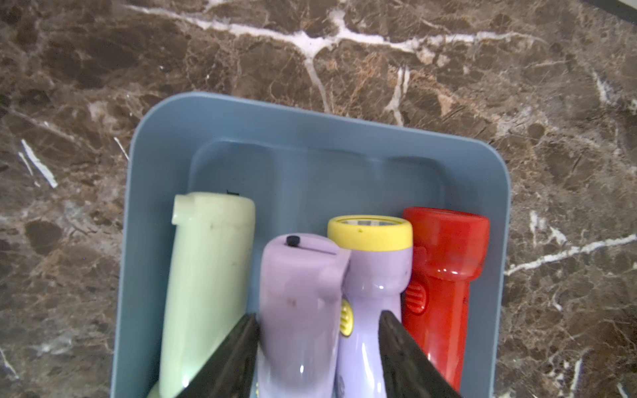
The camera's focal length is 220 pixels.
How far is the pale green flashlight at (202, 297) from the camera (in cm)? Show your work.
Real size ≈ 3.5 cm
Opposite edges: (167, 293), (246, 302)
Size in the image = √((246 − 167)² + (302 − 293)²) = 80 px
Distance from the camera = focal length × real size ÷ size in the image = 220 × 3.5 ÷ 80 = 9.6 cm
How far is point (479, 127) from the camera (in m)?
0.169
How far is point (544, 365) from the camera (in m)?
0.186
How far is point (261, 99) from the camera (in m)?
0.137
